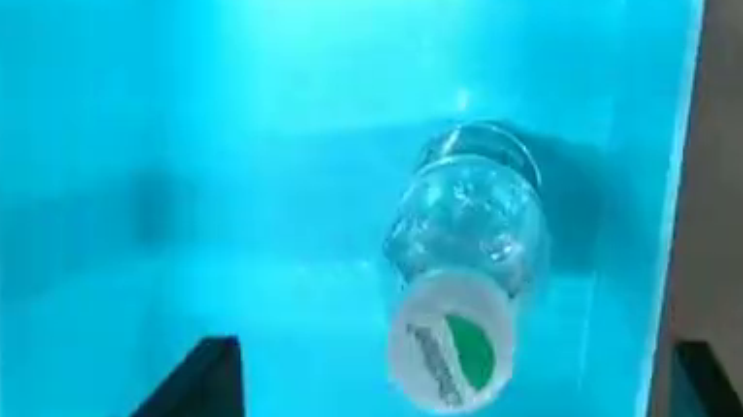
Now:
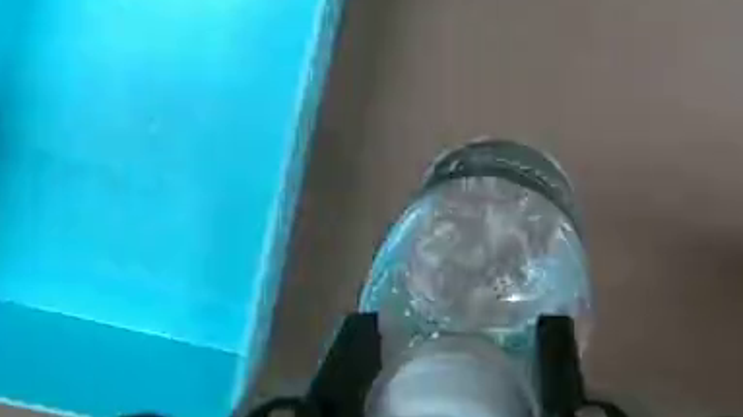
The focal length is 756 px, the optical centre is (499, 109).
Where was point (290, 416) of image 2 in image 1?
on the gripper
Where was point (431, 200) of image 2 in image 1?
moved
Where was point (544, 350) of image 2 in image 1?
on the gripper
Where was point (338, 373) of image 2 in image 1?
on the gripper
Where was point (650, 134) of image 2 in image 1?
out of view
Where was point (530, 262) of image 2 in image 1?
moved
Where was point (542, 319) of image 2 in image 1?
on the gripper
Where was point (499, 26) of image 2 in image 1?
out of view
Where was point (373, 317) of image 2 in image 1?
on the gripper
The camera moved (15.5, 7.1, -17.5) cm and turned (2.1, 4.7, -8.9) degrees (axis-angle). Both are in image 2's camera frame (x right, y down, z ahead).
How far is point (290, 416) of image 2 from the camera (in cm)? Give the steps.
In image 1: it moves with the camera, so can't triangulate
Depth ≈ 10.8 cm
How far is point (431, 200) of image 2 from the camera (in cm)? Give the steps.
In image 1: it moved, so can't triangulate
Depth ≈ 20.3 cm
